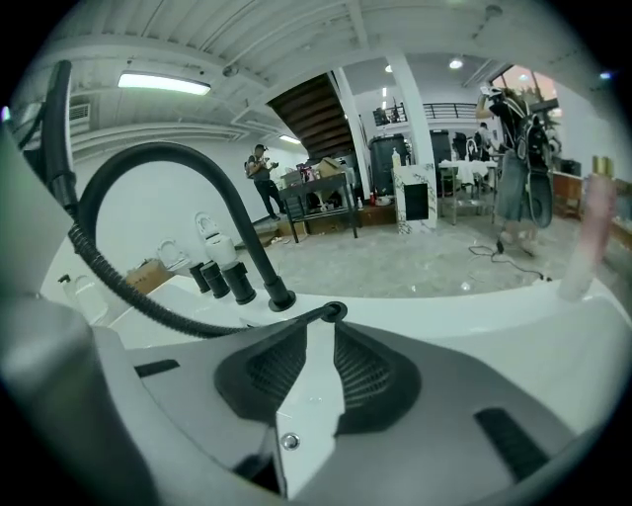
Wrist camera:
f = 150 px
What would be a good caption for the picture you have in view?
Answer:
A wide-angle view across a white surface into a busy room with a concrete-like floor.
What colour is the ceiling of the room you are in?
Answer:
The ceiling is white.
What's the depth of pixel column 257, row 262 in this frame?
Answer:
0.22 metres
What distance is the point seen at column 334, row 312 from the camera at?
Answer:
0.21 metres
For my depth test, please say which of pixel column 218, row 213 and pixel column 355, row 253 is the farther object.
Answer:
pixel column 218, row 213
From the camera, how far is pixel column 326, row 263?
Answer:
1.55 metres
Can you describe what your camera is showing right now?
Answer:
I see a fisheye view of a bright, cluttered indoor space with a black curved hose and a grey gripper-like device in the foreground, a white surface just beyond it, and a person standing near a dark table in the background.
